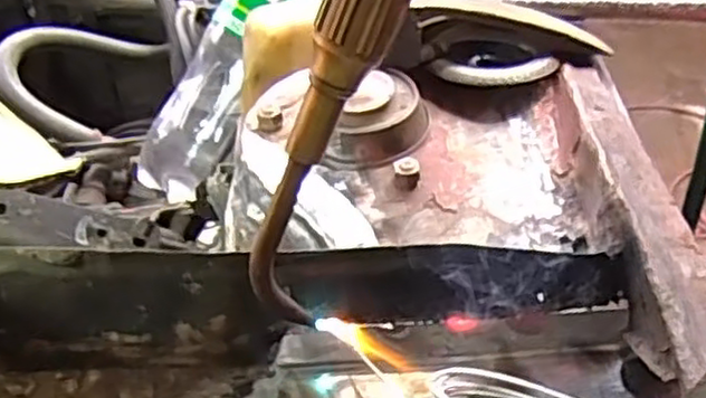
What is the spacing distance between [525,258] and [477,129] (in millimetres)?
145

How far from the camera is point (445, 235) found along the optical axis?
412 millimetres

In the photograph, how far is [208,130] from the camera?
67.2 centimetres

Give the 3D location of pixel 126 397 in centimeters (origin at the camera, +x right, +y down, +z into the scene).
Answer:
(-9.7, 8.5, 33.9)

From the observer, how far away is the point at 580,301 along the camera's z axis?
0.349 m

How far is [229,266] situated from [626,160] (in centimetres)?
20.3

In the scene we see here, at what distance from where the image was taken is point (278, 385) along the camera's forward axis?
1.145 ft

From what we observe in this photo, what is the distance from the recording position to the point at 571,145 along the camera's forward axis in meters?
0.429

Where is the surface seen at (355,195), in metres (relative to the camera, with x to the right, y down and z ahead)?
(0.002, -0.002, 0.430)

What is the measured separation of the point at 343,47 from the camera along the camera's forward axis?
0.795 ft

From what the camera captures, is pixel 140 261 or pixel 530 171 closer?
pixel 140 261

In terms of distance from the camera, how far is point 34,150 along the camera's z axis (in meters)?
0.291

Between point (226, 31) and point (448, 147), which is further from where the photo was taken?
point (226, 31)

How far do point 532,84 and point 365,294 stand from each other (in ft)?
0.688

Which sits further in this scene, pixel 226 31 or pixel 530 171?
pixel 226 31

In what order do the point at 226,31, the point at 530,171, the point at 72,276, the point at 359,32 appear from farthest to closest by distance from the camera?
the point at 226,31, the point at 530,171, the point at 72,276, the point at 359,32

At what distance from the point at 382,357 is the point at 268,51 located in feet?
0.861

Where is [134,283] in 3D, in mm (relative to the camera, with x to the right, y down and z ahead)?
(-88, 35, 324)

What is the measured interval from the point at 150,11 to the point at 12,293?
65.9cm

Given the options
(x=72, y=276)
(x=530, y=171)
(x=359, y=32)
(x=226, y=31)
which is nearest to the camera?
(x=359, y=32)

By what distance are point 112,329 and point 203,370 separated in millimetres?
45

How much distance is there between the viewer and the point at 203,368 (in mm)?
351

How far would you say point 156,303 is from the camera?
0.329 metres
